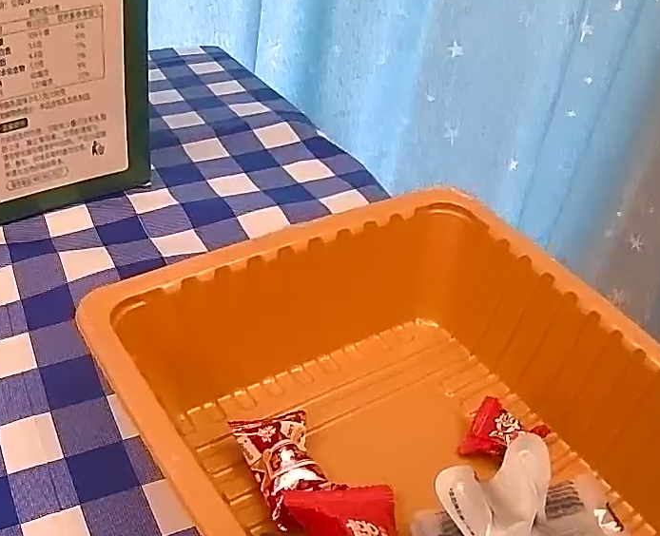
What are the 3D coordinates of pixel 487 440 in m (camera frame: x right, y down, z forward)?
(0.072, 0.078, 0.312)

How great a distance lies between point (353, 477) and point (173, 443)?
100mm

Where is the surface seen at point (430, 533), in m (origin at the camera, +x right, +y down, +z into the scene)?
(0.038, 0.101, 0.256)

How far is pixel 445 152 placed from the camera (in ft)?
2.831

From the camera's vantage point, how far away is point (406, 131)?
85.2 cm

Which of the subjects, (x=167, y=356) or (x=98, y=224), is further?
(x=98, y=224)

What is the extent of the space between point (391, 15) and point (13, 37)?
0.489 meters

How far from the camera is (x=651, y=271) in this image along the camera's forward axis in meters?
1.108

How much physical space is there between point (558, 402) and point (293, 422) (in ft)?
0.422

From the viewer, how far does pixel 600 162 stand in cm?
98.6

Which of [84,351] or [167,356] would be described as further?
[84,351]

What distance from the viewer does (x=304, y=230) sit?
1.072 feet

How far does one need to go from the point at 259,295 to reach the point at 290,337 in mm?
31

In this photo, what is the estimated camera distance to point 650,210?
106.1 cm

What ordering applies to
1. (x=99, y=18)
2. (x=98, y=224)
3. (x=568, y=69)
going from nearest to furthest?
(x=99, y=18), (x=98, y=224), (x=568, y=69)

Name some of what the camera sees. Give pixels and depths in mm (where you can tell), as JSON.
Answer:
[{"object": "white wrapper", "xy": [510, 492], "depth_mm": 228}, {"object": "orange tray", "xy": [600, 337], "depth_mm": 304}, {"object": "clear barcoded pack", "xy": [582, 526]}, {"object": "red-and-white patterned candy", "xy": [281, 461], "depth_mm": 274}, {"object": "white label", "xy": [44, 60], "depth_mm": 368}, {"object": "small red candy", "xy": [499, 428]}]

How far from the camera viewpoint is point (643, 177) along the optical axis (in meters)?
1.032

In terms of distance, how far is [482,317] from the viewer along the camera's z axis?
356 mm
